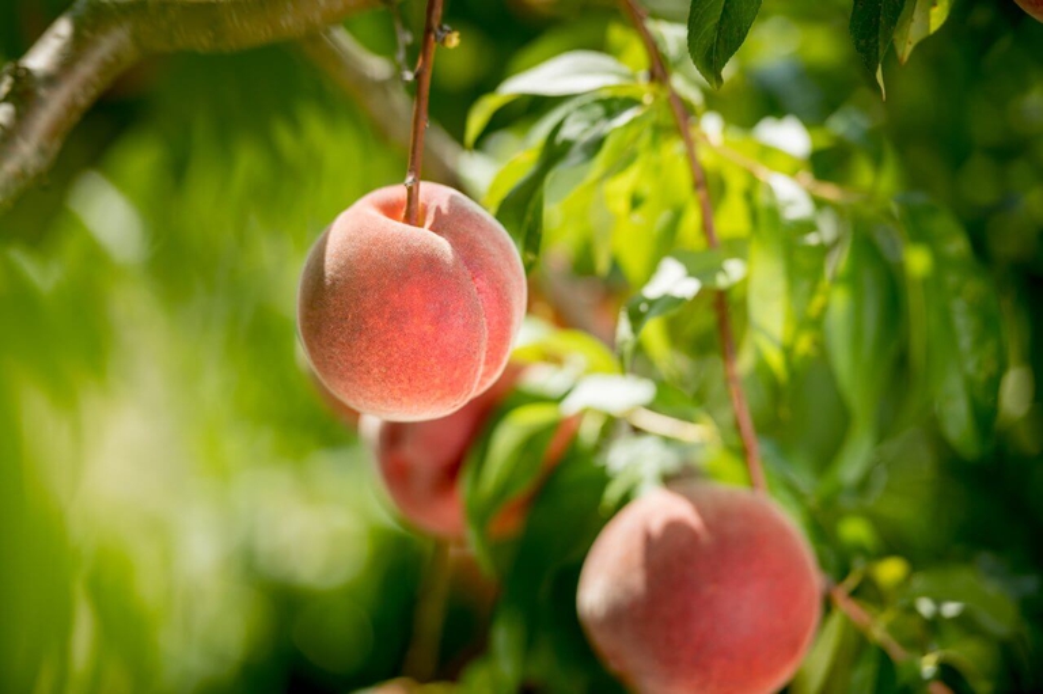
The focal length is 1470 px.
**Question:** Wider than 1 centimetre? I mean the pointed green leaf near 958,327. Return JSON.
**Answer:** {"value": true}

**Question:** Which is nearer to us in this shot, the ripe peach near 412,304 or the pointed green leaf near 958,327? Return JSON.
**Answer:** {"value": "ripe peach"}

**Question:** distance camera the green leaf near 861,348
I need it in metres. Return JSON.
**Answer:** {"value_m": 0.587}

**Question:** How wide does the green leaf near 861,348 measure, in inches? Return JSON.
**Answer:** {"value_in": 1.1}

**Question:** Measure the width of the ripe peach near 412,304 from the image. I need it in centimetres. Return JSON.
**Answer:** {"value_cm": 7.0}

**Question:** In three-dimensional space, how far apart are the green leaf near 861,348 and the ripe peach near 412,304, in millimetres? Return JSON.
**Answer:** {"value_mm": 233}

